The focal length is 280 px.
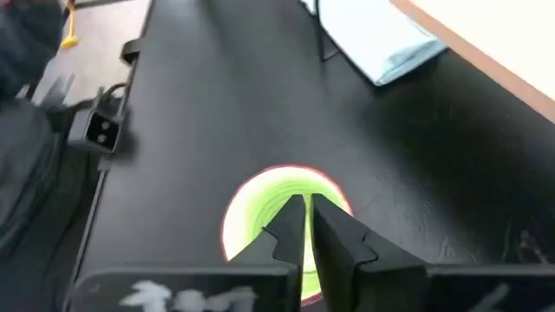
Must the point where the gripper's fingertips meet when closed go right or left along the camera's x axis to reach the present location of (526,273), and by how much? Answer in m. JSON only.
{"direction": "right", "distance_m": 0.020}

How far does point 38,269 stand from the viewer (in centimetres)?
60.4

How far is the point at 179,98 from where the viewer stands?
1.263ft

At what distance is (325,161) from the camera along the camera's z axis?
0.992ft

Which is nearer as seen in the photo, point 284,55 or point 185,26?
point 284,55

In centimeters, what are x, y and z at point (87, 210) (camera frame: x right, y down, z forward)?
(-46.2, 12.8, 67.4)

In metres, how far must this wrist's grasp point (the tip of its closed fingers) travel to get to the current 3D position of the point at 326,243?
0.030

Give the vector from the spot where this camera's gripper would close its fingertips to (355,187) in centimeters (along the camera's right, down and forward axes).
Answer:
(6.8, 1.2, 17.5)

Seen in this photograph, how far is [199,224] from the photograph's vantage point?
312 millimetres

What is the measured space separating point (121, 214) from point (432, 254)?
0.340m

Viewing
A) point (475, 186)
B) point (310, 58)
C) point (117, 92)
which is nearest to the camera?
point (475, 186)

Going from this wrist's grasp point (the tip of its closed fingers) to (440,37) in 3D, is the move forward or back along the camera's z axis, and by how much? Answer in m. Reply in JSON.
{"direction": "forward", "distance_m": 0.058}

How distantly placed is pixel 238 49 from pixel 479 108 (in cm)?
29.9

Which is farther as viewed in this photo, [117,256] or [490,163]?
[117,256]

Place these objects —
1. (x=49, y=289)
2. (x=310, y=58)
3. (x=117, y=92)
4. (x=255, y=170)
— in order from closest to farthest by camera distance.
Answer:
(x=255, y=170), (x=310, y=58), (x=117, y=92), (x=49, y=289)

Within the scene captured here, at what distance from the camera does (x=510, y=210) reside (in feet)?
0.799

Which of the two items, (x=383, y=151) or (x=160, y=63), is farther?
(x=160, y=63)

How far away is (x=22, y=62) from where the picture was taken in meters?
0.638

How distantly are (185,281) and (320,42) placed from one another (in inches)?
14.49

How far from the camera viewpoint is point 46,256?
0.611 m

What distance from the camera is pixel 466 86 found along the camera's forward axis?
0.964ft

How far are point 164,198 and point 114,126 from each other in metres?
0.128

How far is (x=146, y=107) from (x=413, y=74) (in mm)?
345

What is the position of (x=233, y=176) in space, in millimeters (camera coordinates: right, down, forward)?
(-51, 22, 323)

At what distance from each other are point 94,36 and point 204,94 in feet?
6.929

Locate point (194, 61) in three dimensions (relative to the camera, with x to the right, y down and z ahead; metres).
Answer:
(-0.120, -0.137, 0.402)

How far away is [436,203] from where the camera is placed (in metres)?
0.260
